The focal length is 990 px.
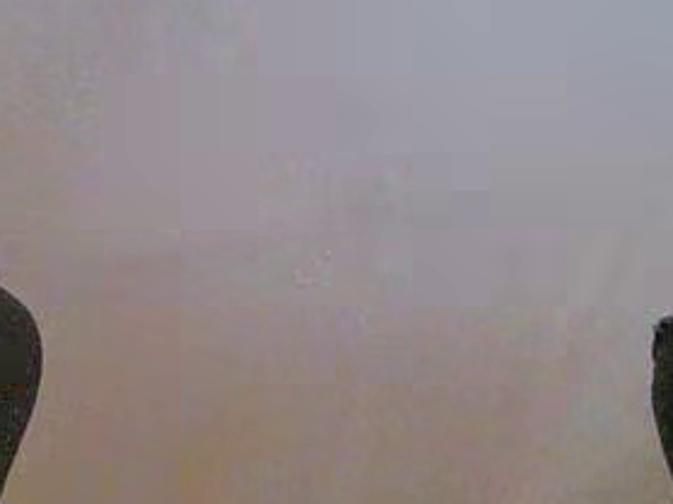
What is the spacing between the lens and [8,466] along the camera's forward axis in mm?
92

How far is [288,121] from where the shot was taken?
261mm

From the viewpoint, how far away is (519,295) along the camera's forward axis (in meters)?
0.348

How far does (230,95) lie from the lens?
0.249 m

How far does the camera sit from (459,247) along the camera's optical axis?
1.047 ft

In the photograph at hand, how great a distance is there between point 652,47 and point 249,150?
0.120 m

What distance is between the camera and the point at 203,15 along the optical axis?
0.760 ft

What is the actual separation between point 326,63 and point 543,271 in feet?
0.424

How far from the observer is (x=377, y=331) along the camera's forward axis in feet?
1.098

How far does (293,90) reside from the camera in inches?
10.02

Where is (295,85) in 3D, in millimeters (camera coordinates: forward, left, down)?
(254, 11, -43)

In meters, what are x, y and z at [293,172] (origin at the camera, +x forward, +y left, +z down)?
(0.273, 0.012, -0.022)

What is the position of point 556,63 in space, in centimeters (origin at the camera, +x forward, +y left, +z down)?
(27.9, -6.0, -5.2)

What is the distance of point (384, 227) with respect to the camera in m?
0.301
